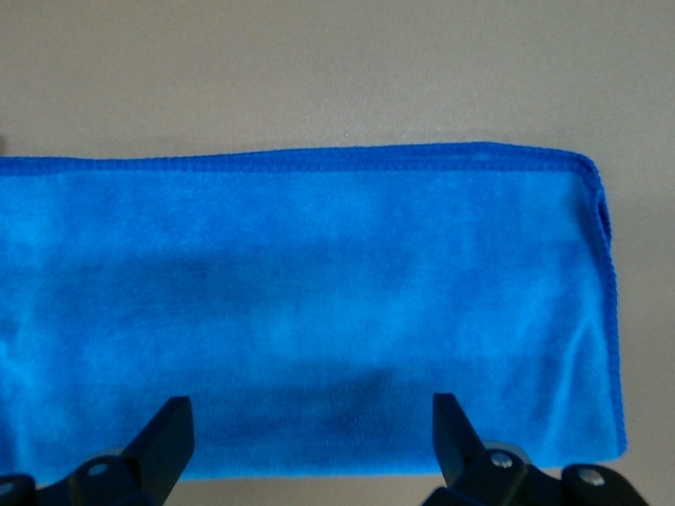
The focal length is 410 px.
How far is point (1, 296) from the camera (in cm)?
18.2
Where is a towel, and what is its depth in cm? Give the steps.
Location: (315, 285)
Edge pixels: (304, 150), (314, 476)
Span in pixels = sqrt((314 - 304)**2 + (476 - 150)**2) = 326 px
Actual span ~ 15.1 cm
Depth = focal length * actual span / span in pixels = 410 * 15.1 / 326 = 19.0 cm
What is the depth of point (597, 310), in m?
0.185
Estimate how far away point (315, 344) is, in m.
0.187
